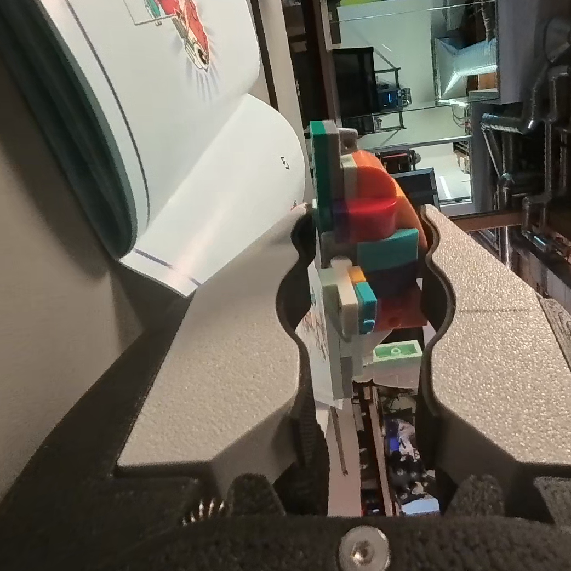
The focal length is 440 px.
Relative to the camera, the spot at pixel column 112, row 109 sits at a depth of 97 mm.
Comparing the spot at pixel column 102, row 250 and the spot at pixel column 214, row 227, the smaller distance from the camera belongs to the spot at pixel column 102, row 250.
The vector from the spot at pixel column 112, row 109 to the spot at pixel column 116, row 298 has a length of 44 mm.
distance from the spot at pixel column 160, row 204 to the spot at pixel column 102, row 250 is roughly 20 mm
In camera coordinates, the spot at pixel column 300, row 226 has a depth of 120 mm.
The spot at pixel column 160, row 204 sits 125 mm from the camera.
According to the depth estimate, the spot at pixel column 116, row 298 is 117 mm from the camera.
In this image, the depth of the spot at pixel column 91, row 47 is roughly 94 mm.
